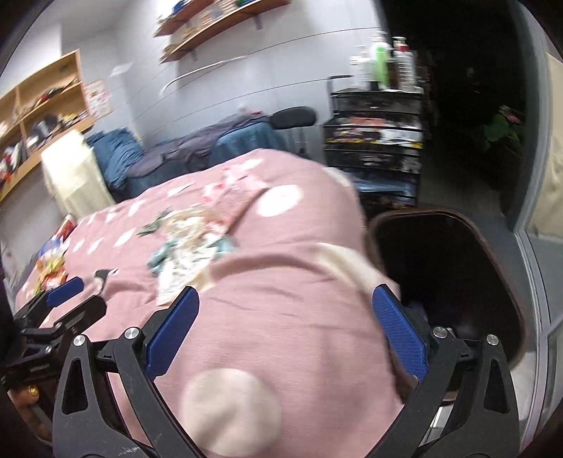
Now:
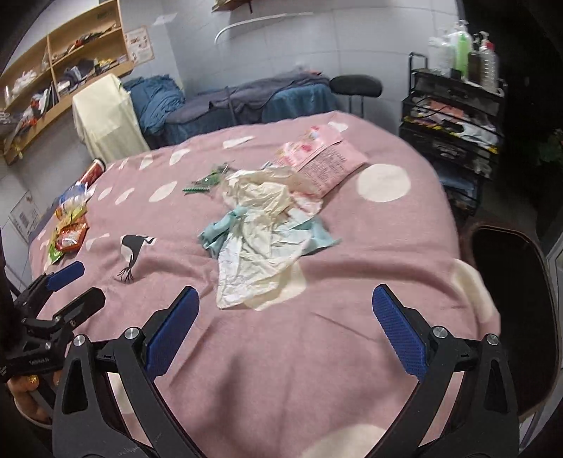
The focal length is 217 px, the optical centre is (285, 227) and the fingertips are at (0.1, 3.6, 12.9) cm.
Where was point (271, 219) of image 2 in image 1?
[192, 243]
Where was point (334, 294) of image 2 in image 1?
[224, 284]
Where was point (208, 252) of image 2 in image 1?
[155, 274]
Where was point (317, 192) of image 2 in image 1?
[227, 218]
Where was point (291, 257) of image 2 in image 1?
[203, 266]
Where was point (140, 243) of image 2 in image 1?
[108, 273]
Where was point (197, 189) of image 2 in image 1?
[147, 231]
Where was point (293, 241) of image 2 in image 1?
[207, 256]
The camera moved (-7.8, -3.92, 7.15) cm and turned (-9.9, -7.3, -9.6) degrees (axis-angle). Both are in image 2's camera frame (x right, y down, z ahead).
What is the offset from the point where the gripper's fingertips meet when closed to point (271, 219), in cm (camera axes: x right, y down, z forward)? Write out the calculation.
Match in image 1: (192, 243)
Lens distortion: too large to triangulate
Depth: about 23.0 cm
Right of the camera = (x - centre x) * depth / focal length = (271 - 285) * 23.0 / 217 = -1.5 cm
Down from the camera = (y - centre y) * depth / focal length = (219 - 227) * 23.0 / 217 = -0.8 cm
Offset = (right, down, depth) - fingertips = (-1.5, -0.8, 23.0) - (0.1, 3.6, 12.9) = (-1.6, -4.4, 10.1) cm
Between the fingers? no
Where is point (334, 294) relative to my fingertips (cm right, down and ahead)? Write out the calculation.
Match in image 1: (224, 284)
Lens distortion: too large to triangulate
Depth: about 15.8 cm
Right of the camera: about 3.7 cm
Down from the camera: about 5.1 cm
Offset = (right, down, depth) - fingertips = (3.7, 5.1, 15.8) - (0.1, 3.6, 12.9) = (3.6, 1.5, 2.9) cm
Between the fingers? no
